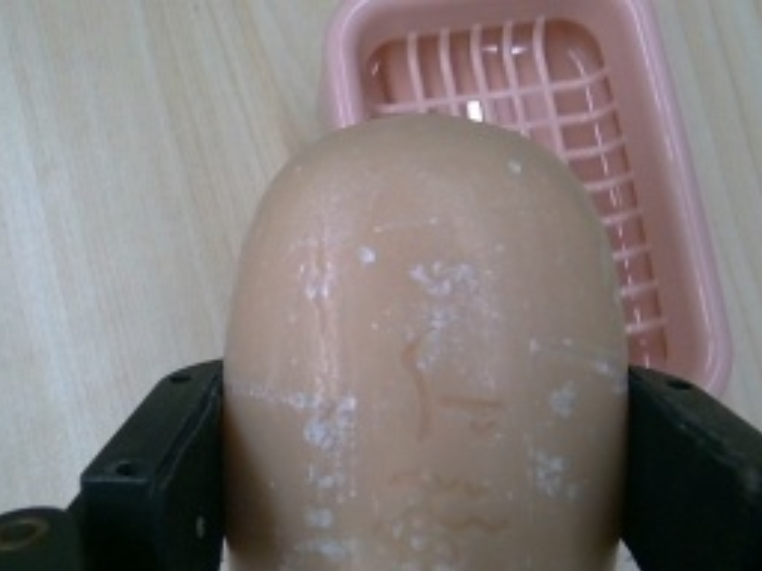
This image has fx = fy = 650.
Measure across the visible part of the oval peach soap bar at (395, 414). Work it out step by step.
Physical span: about 4.8 cm
Edges: (227, 414), (623, 414)
Span in the image = 623 - 227 = 396 px
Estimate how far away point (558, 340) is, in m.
0.071
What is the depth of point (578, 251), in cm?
7.5
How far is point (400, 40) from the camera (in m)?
0.162
